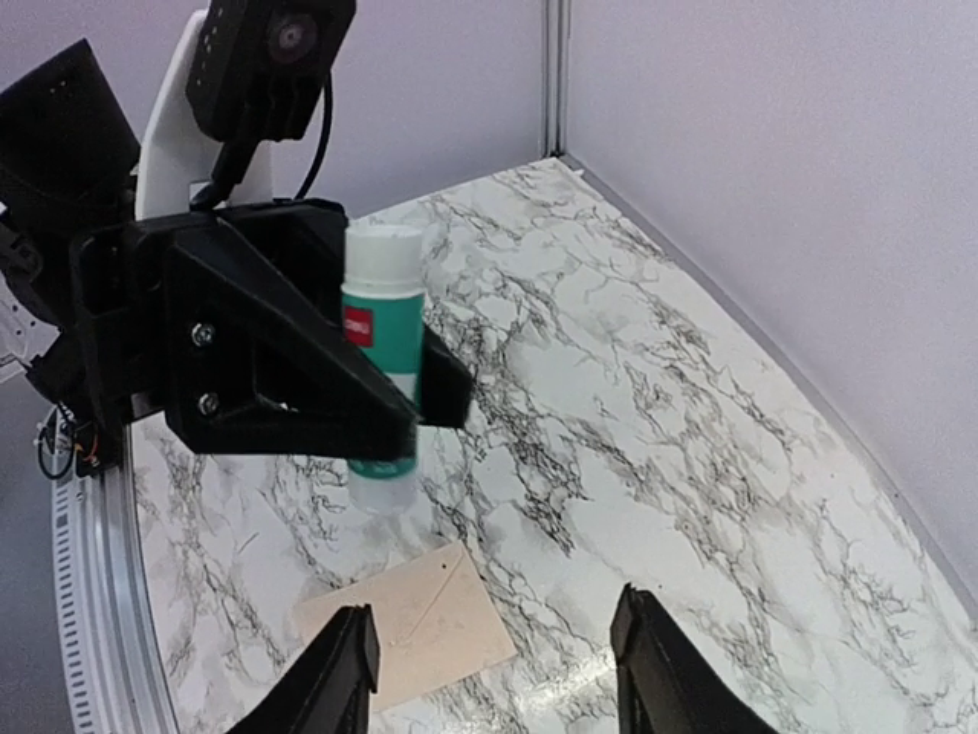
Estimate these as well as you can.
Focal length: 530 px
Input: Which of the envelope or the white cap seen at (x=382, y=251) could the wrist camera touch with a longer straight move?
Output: the envelope
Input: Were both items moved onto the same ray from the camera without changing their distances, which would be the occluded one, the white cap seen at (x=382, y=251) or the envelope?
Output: the envelope
